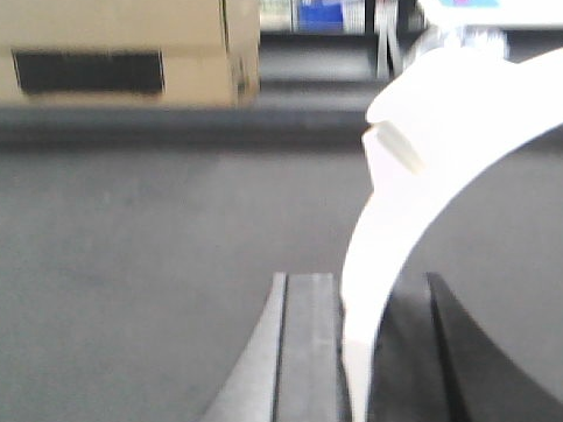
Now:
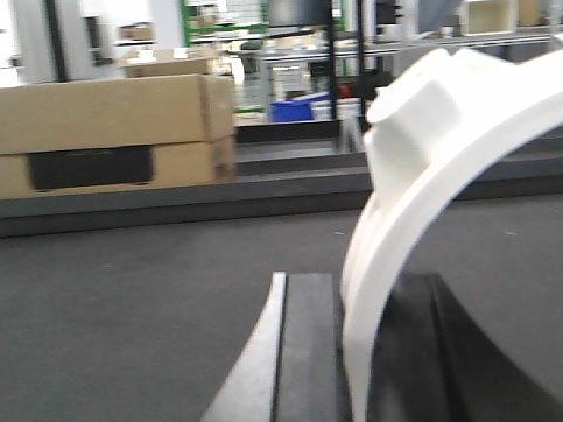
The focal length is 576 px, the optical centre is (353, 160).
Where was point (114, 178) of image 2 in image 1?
[118, 90]
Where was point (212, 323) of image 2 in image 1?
[226, 288]
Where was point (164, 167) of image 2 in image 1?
[176, 79]
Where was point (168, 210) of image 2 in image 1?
[180, 131]
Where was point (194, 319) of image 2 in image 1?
[204, 281]
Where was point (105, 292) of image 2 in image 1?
[102, 231]
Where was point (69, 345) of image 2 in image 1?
[55, 303]
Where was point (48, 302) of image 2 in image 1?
[35, 239]
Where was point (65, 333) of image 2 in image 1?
[52, 286]
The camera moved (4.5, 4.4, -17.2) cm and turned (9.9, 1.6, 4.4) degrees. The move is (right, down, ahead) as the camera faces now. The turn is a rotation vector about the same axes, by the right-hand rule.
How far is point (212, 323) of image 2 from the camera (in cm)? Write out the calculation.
Same point in image 1: (226, 288)
Lens distortion: small
With the camera's turn undone = (226, 288) rotated by (-9.9, -1.6, -4.4) degrees = (216, 410)
Shift in y = 410 - 323 = 87 px
Pixels from centre = 410 - 160 = 250 px
Depth = (focal length × move down - pixels from centre × move ahead) / shift = (576 × 4.4 - 250 × (-17.2)) / 87 = (2534.4 - (-4300)) / 87 = 6834.4 / 87 = 78.6 cm
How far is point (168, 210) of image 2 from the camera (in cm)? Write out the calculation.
Same point in image 1: (180, 131)
Lens distortion: small
With the camera's turn undone = (180, 131) rotated by (-9.9, -1.6, -4.4) degrees = (163, 245)
Shift in y = 245 - 210 = 35 px
Pixels from centre = 245 - 160 = 85 px
Depth = (focal length × move down - pixels from centre × move ahead) / shift = (576 × 4.4 - 85 × (-17.2)) / 35 = (2534.4 - (-1462)) / 35 = 3996.4 / 35 = 114.2 cm
